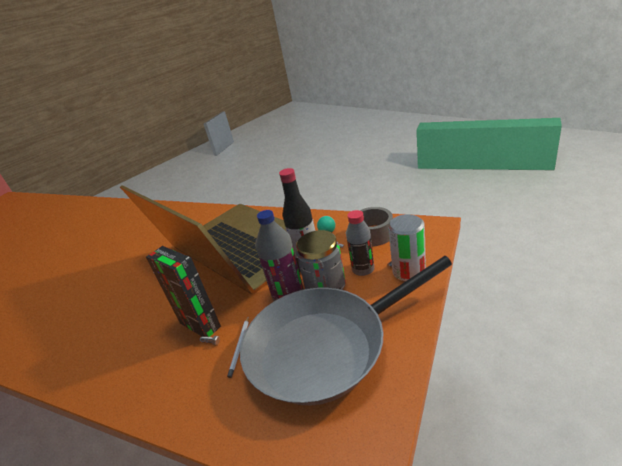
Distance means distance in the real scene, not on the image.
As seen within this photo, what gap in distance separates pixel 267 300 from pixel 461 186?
1.856 meters

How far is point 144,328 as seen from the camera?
841 millimetres

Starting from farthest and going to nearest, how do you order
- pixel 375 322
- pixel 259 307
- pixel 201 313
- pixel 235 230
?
1. pixel 235 230
2. pixel 259 307
3. pixel 201 313
4. pixel 375 322

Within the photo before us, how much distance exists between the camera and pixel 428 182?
2.491 meters

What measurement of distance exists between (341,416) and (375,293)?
0.264 meters

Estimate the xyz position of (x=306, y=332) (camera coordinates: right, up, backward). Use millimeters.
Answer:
(-8, -182, -744)

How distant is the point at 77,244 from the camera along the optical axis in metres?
1.197

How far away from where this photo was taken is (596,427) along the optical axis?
1166mm

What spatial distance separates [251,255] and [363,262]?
0.920 feet

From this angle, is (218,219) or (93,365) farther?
(218,219)

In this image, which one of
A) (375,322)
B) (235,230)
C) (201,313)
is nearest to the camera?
(375,322)

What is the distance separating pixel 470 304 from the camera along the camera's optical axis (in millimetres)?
1630

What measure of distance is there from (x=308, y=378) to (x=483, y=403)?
2.892 feet

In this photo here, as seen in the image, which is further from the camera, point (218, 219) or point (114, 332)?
point (218, 219)

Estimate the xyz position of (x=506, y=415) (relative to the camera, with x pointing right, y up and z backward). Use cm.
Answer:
(59.4, -55.4, -124.2)

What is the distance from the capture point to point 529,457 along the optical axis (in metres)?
1.135

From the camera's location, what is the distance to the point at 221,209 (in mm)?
1212

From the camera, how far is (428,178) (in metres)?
2.528

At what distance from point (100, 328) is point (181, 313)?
8.52 inches

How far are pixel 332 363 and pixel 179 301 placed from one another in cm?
30.4

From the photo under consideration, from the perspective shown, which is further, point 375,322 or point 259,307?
point 259,307

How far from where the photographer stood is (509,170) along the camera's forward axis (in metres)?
2.427

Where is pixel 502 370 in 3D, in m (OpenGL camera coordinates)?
(0.641, -0.459, -1.368)
